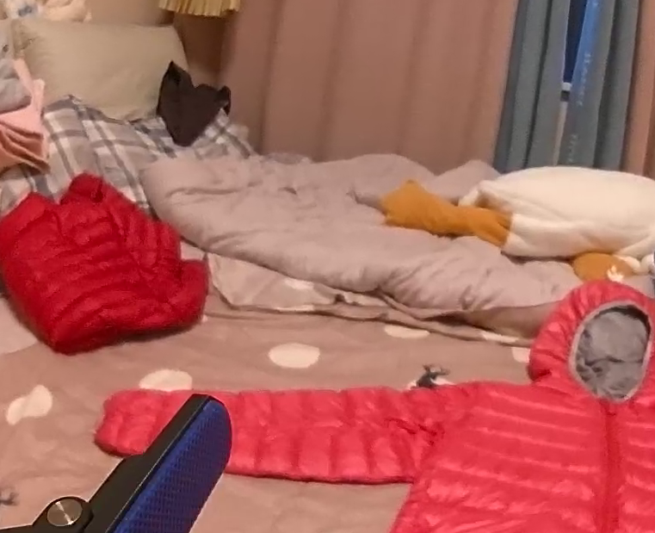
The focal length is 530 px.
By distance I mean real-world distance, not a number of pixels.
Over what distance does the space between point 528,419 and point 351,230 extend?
0.64 metres

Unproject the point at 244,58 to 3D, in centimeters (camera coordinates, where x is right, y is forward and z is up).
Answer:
(-33.4, 183.5, 74.6)

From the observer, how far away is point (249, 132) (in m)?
1.90

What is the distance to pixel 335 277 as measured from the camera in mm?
957

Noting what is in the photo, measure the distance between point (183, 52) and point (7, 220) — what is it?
4.438 feet

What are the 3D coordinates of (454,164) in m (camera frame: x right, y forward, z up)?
(0.404, 1.654, 0.328)

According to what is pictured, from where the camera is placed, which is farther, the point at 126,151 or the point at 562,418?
the point at 126,151

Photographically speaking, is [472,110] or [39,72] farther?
[472,110]

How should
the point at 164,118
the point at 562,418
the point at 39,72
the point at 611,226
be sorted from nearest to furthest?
the point at 562,418 < the point at 611,226 < the point at 39,72 < the point at 164,118

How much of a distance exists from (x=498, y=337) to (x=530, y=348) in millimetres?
91

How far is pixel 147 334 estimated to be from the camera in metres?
0.76

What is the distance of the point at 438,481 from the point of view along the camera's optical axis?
0.46 meters

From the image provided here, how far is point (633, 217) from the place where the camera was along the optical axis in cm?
89.8

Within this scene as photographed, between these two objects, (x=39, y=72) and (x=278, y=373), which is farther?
(x=39, y=72)

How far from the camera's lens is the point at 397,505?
18.59 inches

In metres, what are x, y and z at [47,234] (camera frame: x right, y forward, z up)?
(-0.453, 0.766, 0.044)

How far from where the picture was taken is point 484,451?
1.630 ft

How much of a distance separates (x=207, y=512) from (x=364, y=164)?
49.32 inches

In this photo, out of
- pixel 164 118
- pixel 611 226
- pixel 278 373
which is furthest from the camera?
pixel 164 118

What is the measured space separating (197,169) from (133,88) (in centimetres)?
45.0

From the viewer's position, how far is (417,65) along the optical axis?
5.306ft

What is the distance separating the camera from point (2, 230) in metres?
0.76

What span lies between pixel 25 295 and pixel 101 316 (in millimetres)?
143
